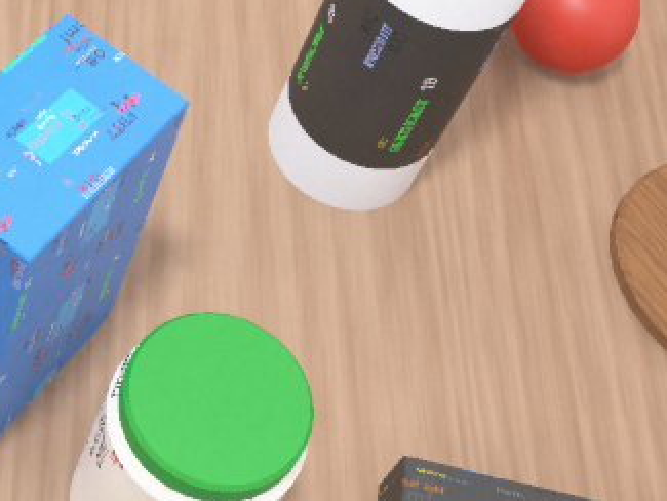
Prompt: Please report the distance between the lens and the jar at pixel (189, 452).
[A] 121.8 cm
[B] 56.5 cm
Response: B

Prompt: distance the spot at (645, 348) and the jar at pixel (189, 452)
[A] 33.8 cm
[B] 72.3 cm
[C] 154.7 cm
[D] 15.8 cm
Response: A

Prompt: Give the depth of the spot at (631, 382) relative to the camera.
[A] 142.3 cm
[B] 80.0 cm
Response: B

